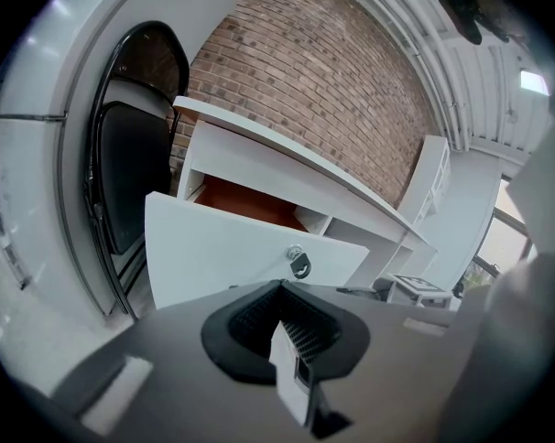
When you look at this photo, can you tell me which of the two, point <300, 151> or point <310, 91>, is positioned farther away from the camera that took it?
Point <310, 91>.

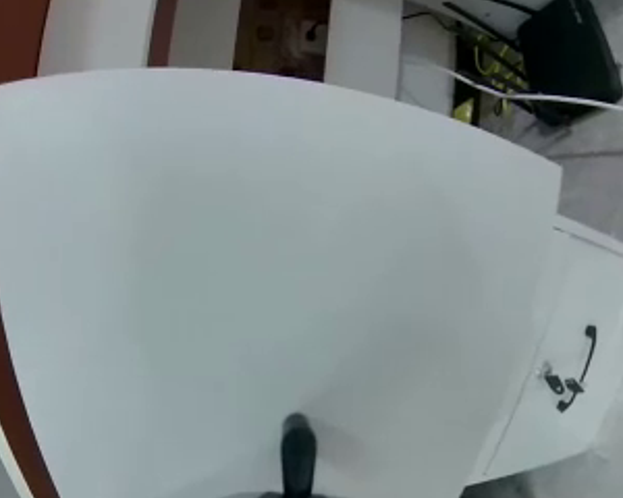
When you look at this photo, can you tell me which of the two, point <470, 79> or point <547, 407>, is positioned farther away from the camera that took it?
Point <470, 79>.

